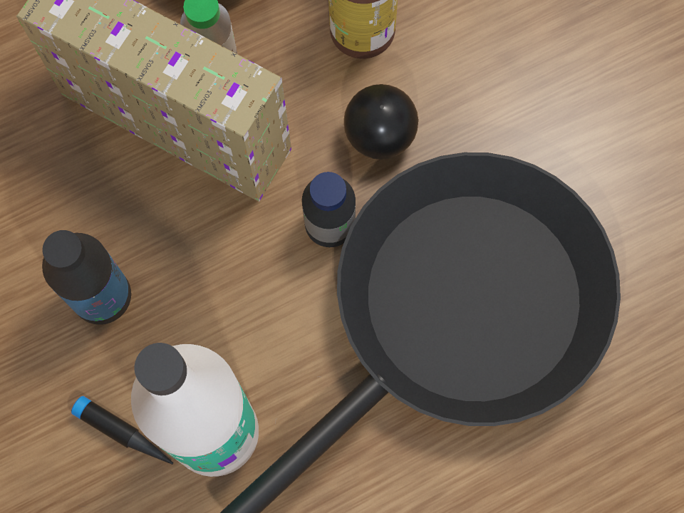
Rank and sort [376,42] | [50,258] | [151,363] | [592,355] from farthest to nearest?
[376,42] → [592,355] → [50,258] → [151,363]

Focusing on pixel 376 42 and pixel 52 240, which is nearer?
pixel 52 240

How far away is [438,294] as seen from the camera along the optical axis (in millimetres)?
1035

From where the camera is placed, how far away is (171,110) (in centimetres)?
94.9

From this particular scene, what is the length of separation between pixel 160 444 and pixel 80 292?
0.17 m

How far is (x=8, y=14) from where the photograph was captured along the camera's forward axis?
1118 mm

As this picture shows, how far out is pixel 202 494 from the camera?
3.257 ft

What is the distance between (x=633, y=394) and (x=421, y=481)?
0.651 feet

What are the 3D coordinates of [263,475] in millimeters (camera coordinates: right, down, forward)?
(-62, 174, 934)

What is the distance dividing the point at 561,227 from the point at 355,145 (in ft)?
0.65

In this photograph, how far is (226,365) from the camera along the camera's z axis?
2.726ft

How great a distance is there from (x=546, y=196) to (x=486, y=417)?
20.5 centimetres

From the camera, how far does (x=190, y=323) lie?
3.391ft

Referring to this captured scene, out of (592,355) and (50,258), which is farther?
(592,355)

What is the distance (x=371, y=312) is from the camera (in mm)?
1031

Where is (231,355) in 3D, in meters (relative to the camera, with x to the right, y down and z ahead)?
(-0.097, 0.086, 1.026)

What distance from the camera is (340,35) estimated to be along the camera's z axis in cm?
107.5
